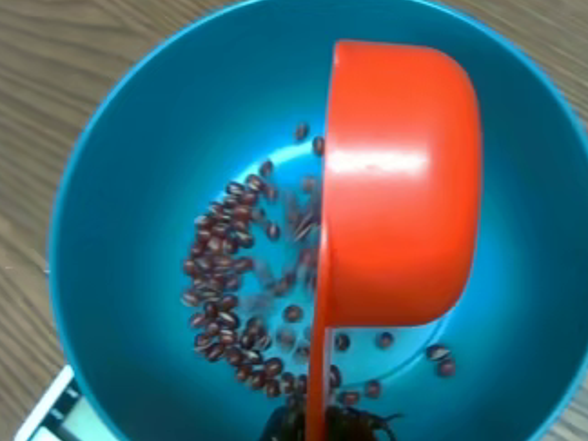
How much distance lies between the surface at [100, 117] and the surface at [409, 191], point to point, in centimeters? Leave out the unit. 12.5
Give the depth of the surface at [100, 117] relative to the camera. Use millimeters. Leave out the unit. 193
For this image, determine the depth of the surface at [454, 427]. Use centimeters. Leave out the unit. 18.5
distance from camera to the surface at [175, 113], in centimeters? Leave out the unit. 21.7
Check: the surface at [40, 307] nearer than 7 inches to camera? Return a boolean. False
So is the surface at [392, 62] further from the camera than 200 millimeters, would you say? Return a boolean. False
